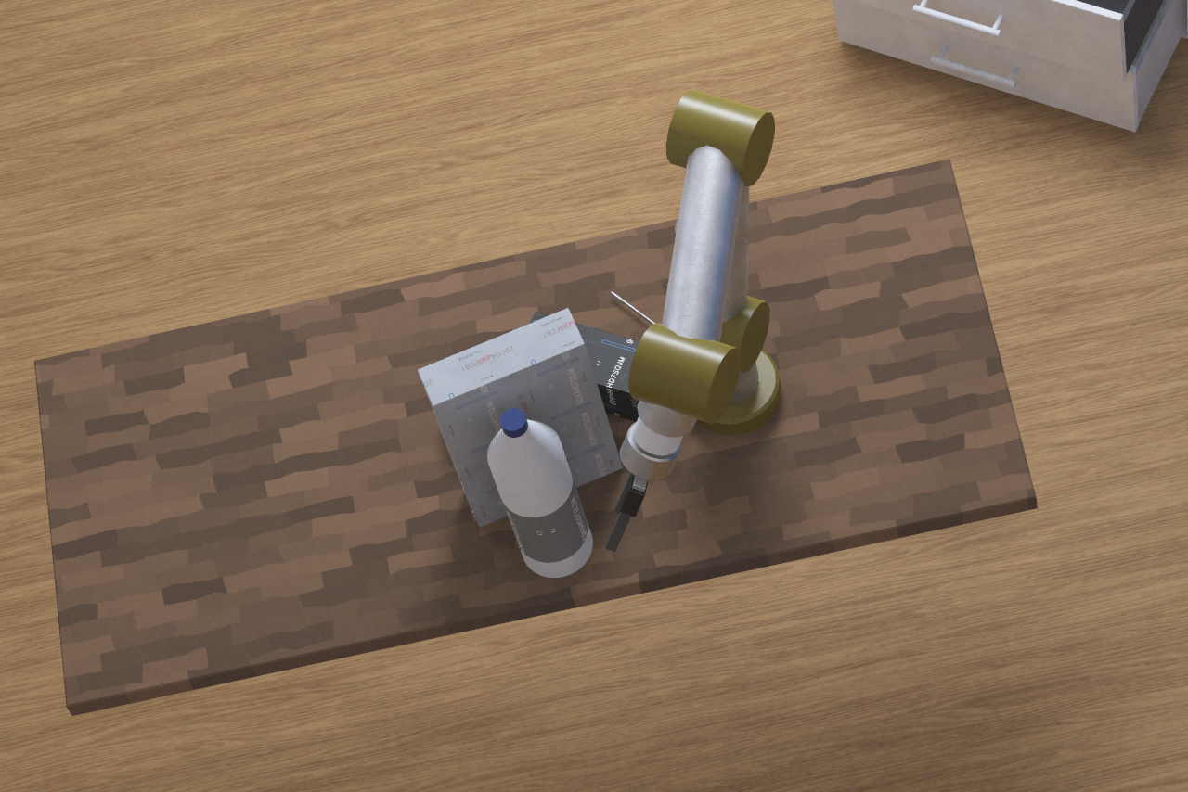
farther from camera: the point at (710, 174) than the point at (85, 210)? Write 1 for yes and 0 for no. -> 0
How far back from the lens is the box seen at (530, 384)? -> Estimated at 433 cm.
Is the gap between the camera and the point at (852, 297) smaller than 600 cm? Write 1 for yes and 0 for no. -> 1
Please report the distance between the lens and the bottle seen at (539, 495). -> The bottle seen at (539, 495) sits about 432 cm away.
